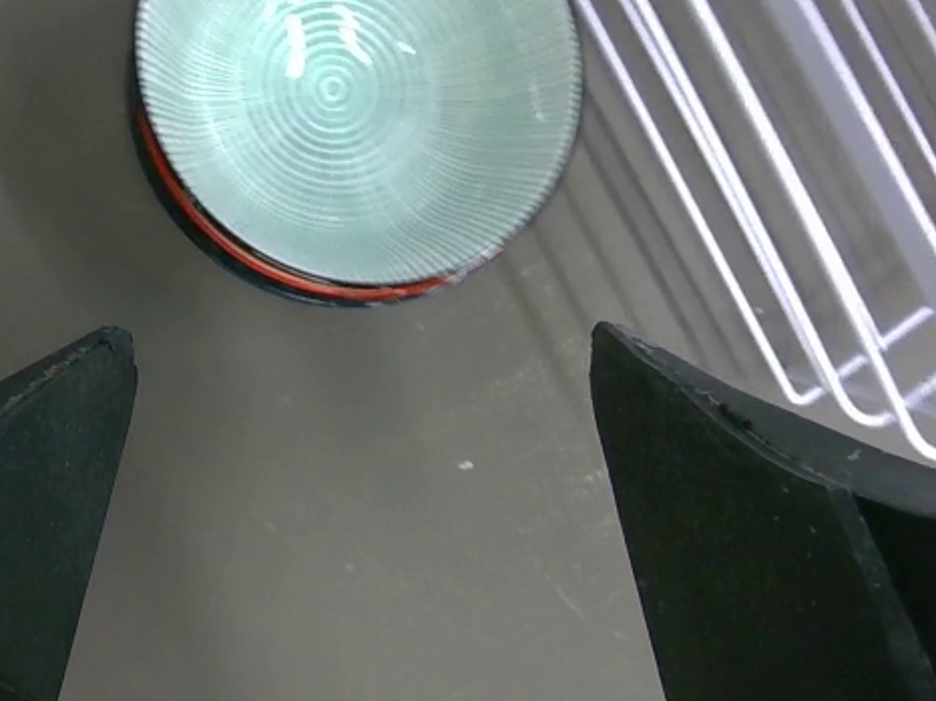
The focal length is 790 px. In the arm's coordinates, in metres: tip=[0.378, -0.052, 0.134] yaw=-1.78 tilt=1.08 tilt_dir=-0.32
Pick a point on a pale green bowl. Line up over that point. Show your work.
Pale green bowl: at (358, 47)
Spot straight below the gripper: (299, 369)
Error right in the picture: about 0.010 m
Error up in the picture: about 0.086 m
Picture right, in the arm's axes = (cos(yaw), sin(yaw)) = (cos(-1.78), sin(-1.78)) = (-0.208, -0.978)
Picture up, in the arm's axes = (-sin(yaw), cos(yaw)) = (0.978, -0.208)
Move = error right * picture right + error up * picture up = 0.010 * (-0.208, -0.978) + 0.086 * (0.978, -0.208) = (0.082, -0.028) m
New position = tip + move = (0.378, -0.052) + (0.082, -0.028) = (0.460, -0.080) m
Length of the move = sqrt(0.082^2 + (-0.028)^2) = 0.087 m
Already lined up (within 0.02 m)? 0.087 >= 0.02, so no
